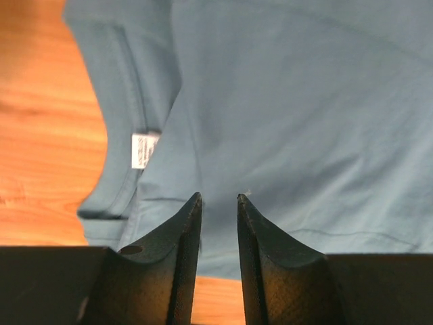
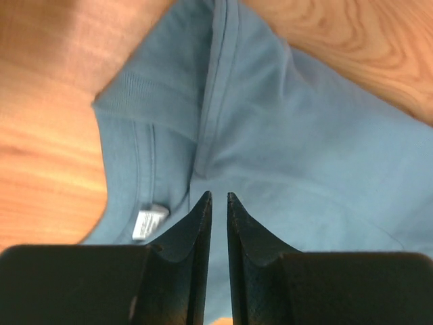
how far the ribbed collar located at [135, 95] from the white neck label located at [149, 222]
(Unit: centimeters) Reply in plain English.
Roughly 8.6 centimetres in a straight line.
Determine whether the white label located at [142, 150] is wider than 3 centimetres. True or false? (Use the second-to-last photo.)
false
